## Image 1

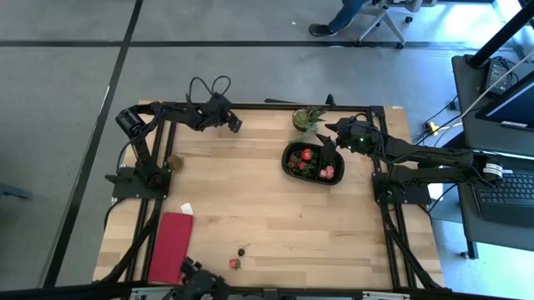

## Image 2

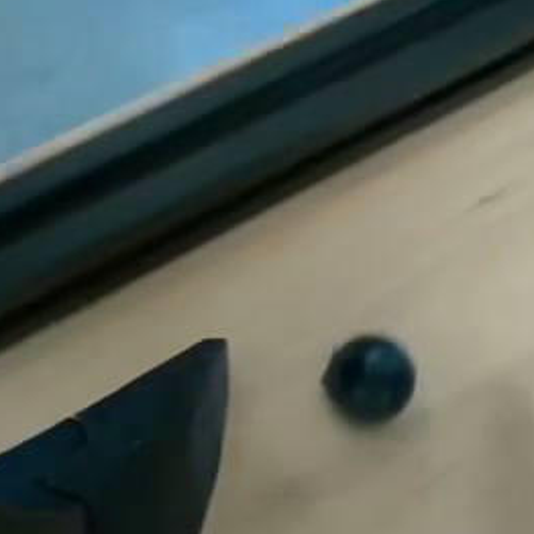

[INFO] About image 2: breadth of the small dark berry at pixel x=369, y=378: 1.5 centimetres.
